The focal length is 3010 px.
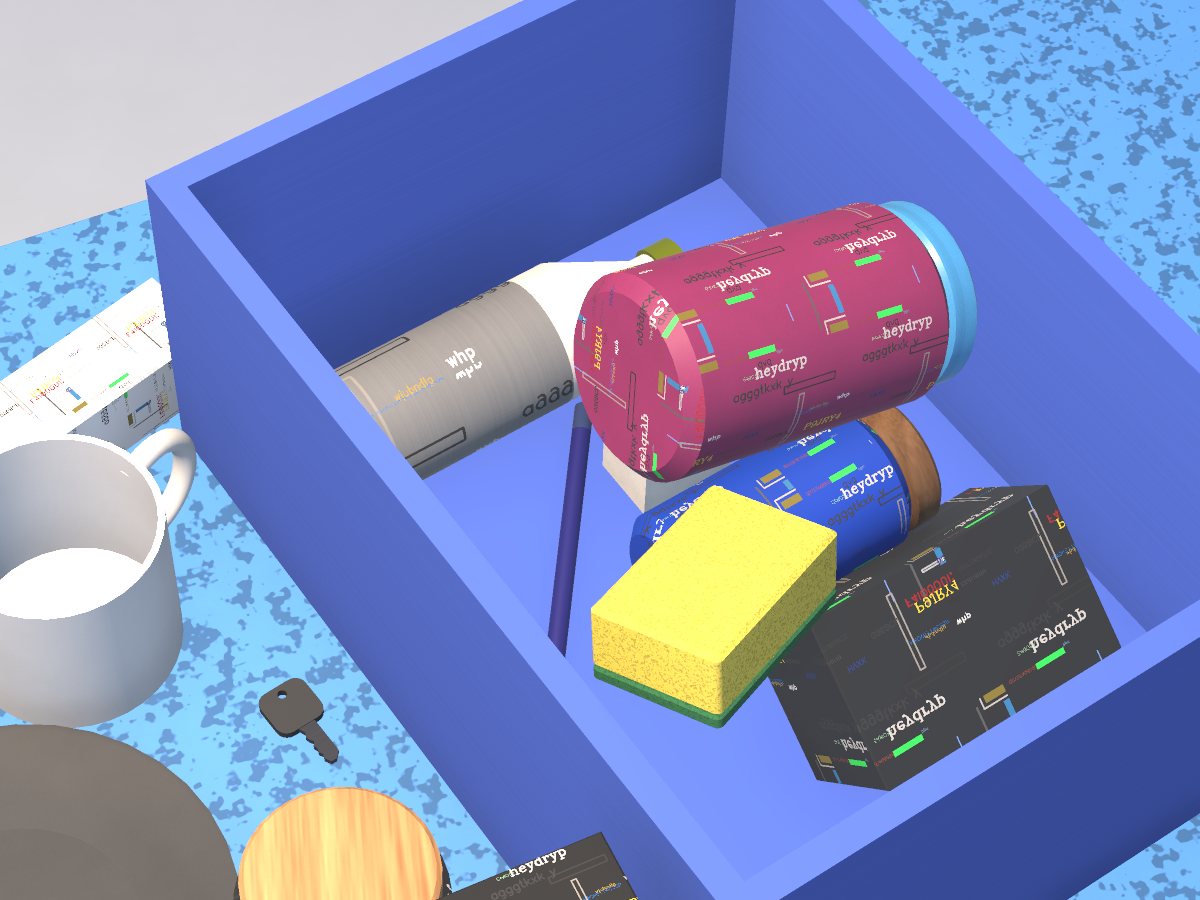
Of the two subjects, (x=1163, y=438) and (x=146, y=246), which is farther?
(x=146, y=246)

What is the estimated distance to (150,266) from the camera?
1398 mm

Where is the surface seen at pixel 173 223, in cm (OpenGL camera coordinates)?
(-17.0, 9.0, -119.8)

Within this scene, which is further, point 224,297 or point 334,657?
point 334,657

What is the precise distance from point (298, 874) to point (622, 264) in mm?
360

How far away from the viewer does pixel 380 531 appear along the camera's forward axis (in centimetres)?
115.3

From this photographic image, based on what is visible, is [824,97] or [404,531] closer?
[404,531]

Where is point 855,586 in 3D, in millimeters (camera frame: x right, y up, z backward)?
(101, -54, -1196)

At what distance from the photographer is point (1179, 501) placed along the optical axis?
3.987 ft

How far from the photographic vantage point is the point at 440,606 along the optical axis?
1.132 meters

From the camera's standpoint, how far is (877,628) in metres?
1.182

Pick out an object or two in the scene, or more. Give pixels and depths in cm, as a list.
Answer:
- mug (75, 559): 129.5 cm
- box (943, 639): 119.3 cm

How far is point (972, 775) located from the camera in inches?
41.37

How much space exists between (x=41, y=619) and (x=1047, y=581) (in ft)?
1.314

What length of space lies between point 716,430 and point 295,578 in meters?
0.251

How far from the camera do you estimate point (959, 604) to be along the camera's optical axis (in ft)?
3.925

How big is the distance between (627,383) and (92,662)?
0.830 feet

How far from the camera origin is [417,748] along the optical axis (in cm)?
124.8
